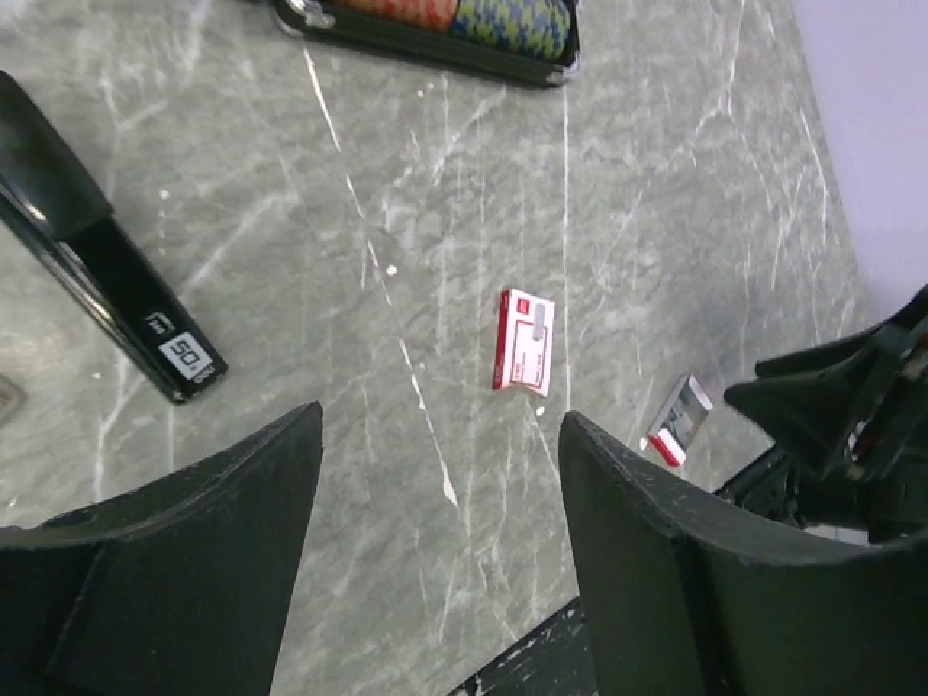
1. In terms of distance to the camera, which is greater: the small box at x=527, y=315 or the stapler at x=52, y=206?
The small box
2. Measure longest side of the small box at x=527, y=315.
6.1 cm
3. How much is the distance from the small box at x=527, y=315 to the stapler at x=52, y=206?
26.4 cm
